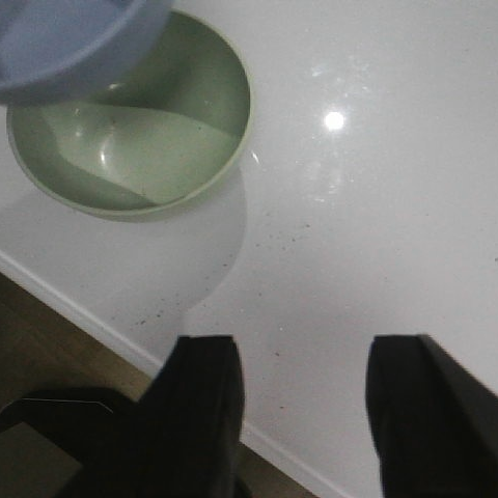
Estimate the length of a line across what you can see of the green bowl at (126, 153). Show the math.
Actual size: about 12.6 cm
Edge pixels: (41, 188), (243, 69)
Apparent size = sqrt((243 - 41)^2 + (188 - 69)^2) = 234 px
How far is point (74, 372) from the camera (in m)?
0.949
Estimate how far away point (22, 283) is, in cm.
30.9
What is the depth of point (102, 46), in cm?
20.8
